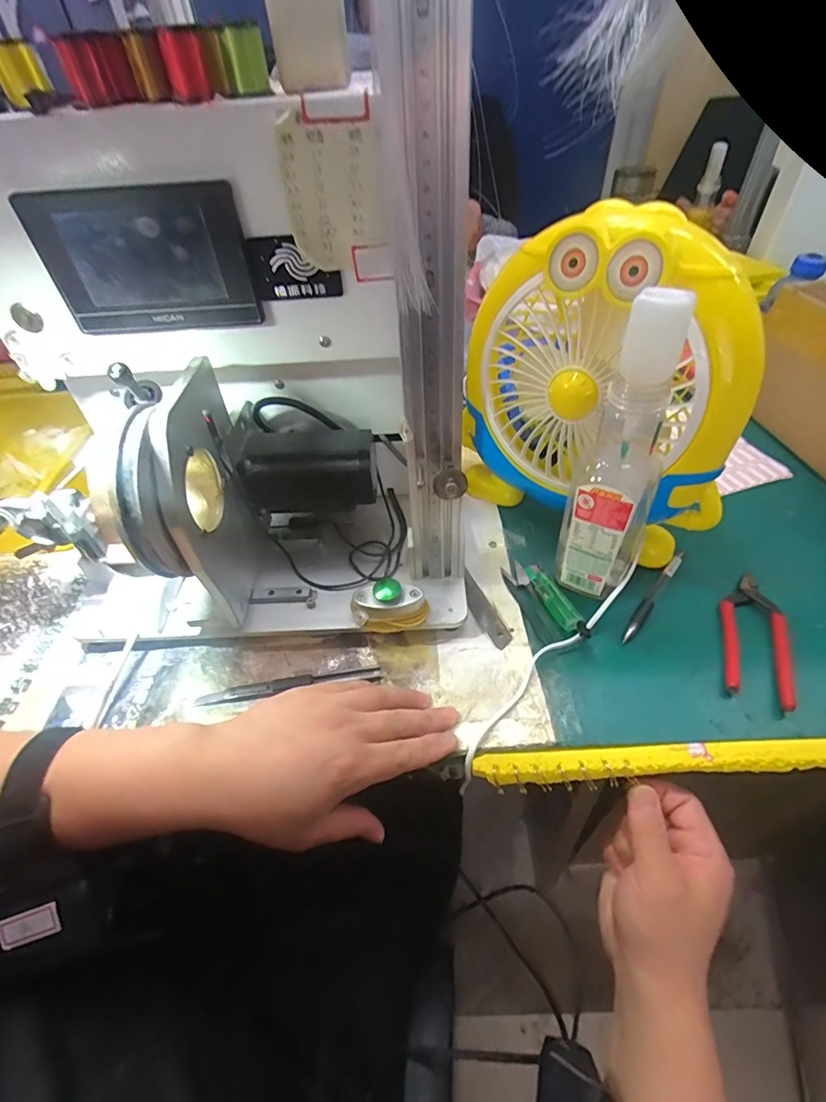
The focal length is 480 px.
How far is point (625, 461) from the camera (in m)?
0.343
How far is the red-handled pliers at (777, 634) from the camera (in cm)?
39.5
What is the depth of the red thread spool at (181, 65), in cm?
27.3
